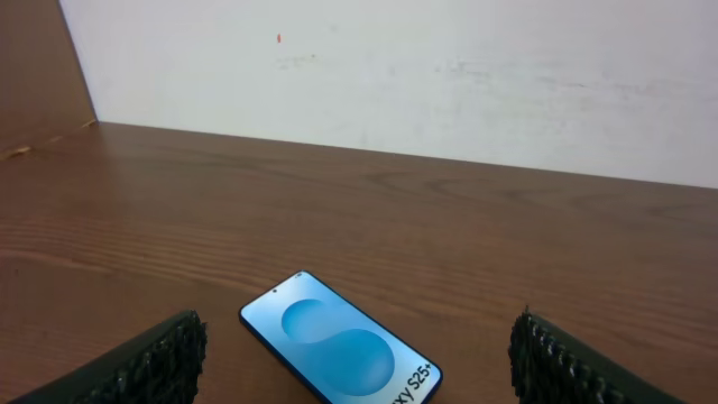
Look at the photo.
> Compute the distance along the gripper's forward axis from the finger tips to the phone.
Roughly 12.5 centimeters
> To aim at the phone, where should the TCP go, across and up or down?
1.2 centimeters left, 15.2 centimeters down
